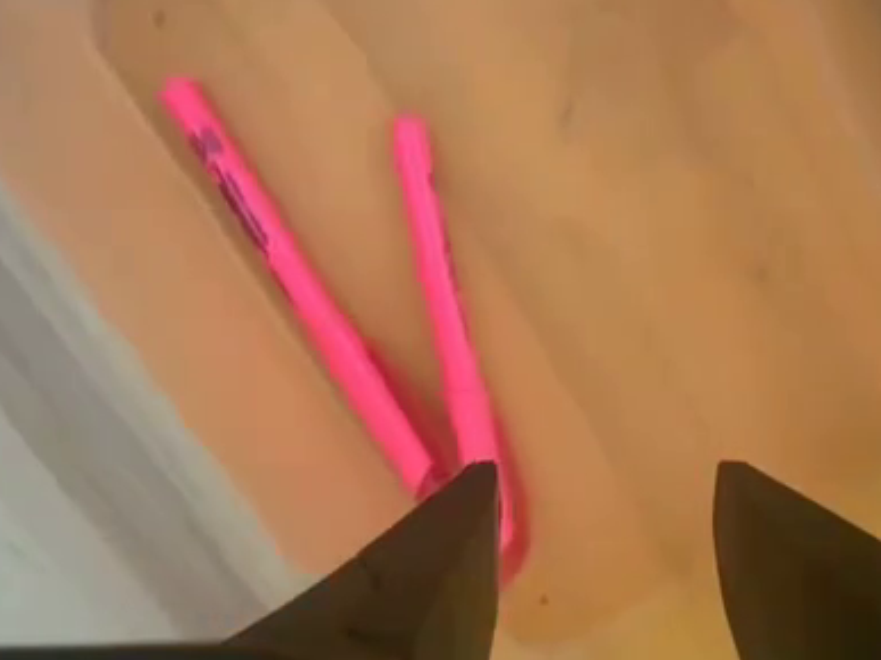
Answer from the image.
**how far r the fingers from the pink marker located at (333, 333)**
Roughly 122 mm.

